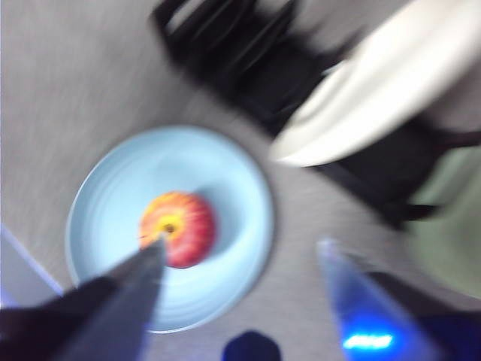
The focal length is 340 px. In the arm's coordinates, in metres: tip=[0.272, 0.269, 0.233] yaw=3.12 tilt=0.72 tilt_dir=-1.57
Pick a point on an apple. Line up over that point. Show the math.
Apple: pixel (181, 214)
Going straight down, the gripper lands at: (249, 280)
Error right in the picture ≈ -0.057 m
Error up in the picture ≈ 0.049 m
Picture right, in the arm's axes = (cos(yaw), sin(yaw)) = (cos(3.12), sin(3.12)) = (-1.000, 0.022)
Picture up, in the arm's axes = (-sin(yaw), cos(yaw)) = (-0.022, -1.000)
Move = error right · picture right + error up · picture up = -0.057 · (-1.000, 0.022) + 0.049 · (-0.022, -1.000) = (0.056, -0.050) m
New position = tip + move = (0.272, 0.269) + (0.056, -0.050) = (0.328, 0.219) m
Distance to move = √(0.056² + (-0.050)²) = 0.075 m
Lined up before the move (within 0.02 m)? 0.075 ≥ 0.02, so no
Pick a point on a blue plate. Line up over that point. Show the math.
Blue plate: pixel (184, 158)
Going straight down, the gripper lands at: (249, 280)
Error right in the picture ≈ -0.072 m
Error up in the picture ≈ 0.127 m
Picture right, in the arm's axes = (cos(yaw), sin(yaw)) = (cos(3.12), sin(3.12)) = (-1.000, 0.022)
Picture up, in the arm's axes = (-sin(yaw), cos(yaw)) = (-0.022, -1.000)
Move = error right · picture right + error up · picture up = -0.072 · (-1.000, 0.022) + 0.127 · (-0.022, -1.000) = (0.069, -0.129) m
New position = tip + move = (0.272, 0.269) + (0.069, -0.129) = (0.341, 0.140) m
Distance to move = √(0.069² + (-0.129)²) = 0.146 m
Lined up before the move (within 0.02 m)? 0.146 ≥ 0.02, so no
